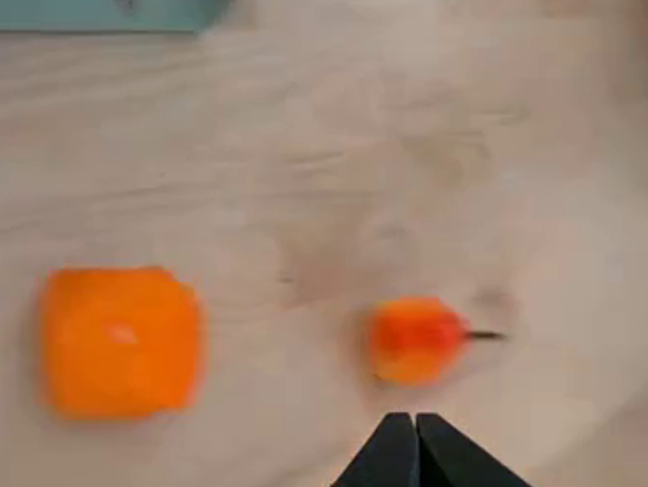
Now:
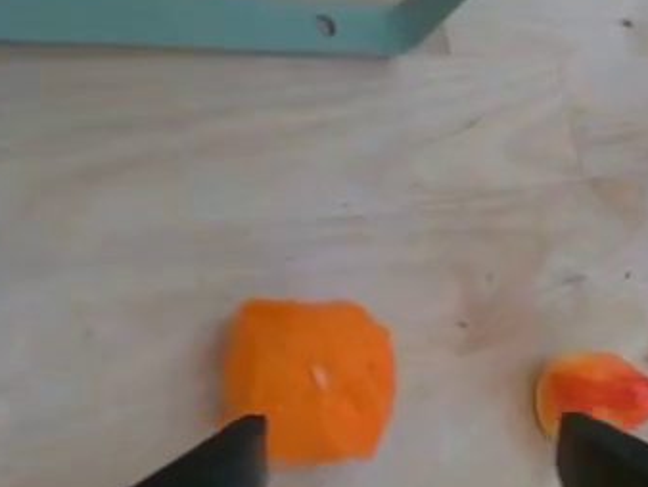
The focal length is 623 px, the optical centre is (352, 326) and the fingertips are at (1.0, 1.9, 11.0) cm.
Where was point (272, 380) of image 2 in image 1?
[76, 344]
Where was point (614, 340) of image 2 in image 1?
[440, 285]
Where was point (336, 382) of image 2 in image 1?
[141, 342]
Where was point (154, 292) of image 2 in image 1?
out of view
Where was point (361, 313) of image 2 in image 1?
[165, 275]
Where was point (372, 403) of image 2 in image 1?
[181, 358]
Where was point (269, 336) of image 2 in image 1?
[71, 303]
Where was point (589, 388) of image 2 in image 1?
[404, 330]
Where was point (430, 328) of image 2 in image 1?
[254, 286]
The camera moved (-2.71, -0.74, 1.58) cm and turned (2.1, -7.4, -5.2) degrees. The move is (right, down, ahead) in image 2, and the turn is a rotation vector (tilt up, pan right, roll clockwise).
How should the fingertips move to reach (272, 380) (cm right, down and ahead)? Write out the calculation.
Match in image 1: (76, 344)
Lens distortion: small
Without the rotation = (76, 344) rotated by (-2.1, 7.4, 5.2) degrees = (166, 345)
Disparity in x = 166 - 272 = -106 px
Pixels from centre = 166 - 352 = -186 px
Depth = (focal length × move right - pixels from centre × move ahead) / disparity = (623 × (-2.71) - (-186) × 1.58) / (-106) = (-1688.33 - (-293.88)) / (-106) = -1394.45 / (-106) = 13.2 cm
Right of the camera = (x - centre x) × depth / focal length = (272 - 352) × 13.2 / 623 = -1.7 cm
Down from the camera = (y - centre y) × depth / focal length = (380 - 326) × 13.2 / 623 = 1.1 cm
From the fingertips = (right, down, depth) - fingertips = (-1.7, 1.1, 13.2) - (1.0, 1.9, 11.0) = (-2.7, -0.8, 2.2) cm
Is that point where the fingertips would close? no
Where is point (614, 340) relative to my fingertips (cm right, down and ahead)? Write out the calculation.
Match in image 1: (440, 285)
Lens distortion: small
Without the rotation = (440, 285) rotated by (-2.1, 7.4, 5.2) degrees = (526, 319)
Disparity in x = 526 - 614 = -88 px
Pixels from centre = 526 - 352 = 174 px
Depth = (focal length × move right - pixels from centre × move ahead) / disparity = (623 × (-2.71) - 174 × 1.58) / (-88) = (-1688.33 - 274.92) / (-88) = -1963.25 / (-88) = 22.3 cm
Right of the camera = (x - centre x) × depth / focal length = (614 - 352) × 22.3 / 623 = 9.4 cm
Down from the camera = (y - centre y) × depth / focal length = (340 - 326) × 22.3 / 623 = 0.5 cm
From the fingertips = (right, down, depth) - fingertips = (9.4, 0.5, 22.3) - (1.0, 1.9, 11.0) = (8.4, -1.4, 11.3) cm
Is that point where the fingertips would close? no
